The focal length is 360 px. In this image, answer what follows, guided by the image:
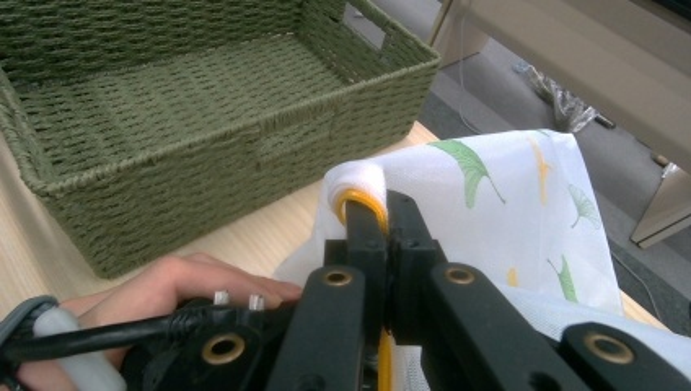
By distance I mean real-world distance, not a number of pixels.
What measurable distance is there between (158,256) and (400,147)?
30.4 centimetres

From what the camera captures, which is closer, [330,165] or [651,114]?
[330,165]

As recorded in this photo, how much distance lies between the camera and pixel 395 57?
0.438 m

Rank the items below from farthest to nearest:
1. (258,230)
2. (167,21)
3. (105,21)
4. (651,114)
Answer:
1. (651,114)
2. (167,21)
3. (105,21)
4. (258,230)

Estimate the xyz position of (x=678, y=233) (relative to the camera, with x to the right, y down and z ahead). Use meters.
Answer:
(1.429, 0.161, 1.508)

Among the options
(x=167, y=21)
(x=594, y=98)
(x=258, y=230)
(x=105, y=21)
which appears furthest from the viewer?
(x=594, y=98)

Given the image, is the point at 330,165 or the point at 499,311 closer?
the point at 499,311

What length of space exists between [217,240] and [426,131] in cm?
31.3

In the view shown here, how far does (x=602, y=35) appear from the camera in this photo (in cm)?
119.2

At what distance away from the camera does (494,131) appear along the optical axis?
5.432 feet

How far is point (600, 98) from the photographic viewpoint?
128.6 centimetres

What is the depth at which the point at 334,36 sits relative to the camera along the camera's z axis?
50.4 cm

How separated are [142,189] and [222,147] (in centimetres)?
6.2

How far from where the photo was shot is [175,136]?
39.0 centimetres

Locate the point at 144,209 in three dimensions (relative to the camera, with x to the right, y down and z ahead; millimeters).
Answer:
(-147, 10, 258)

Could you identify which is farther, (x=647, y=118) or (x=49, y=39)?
(x=647, y=118)

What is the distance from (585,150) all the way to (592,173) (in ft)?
0.496

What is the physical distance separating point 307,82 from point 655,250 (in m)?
1.654

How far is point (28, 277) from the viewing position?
279mm

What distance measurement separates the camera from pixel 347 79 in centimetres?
50.8

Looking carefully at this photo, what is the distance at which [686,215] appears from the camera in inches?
50.09

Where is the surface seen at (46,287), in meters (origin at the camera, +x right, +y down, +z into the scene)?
(-0.235, 0.072, 0.277)

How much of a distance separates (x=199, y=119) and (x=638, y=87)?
1424mm
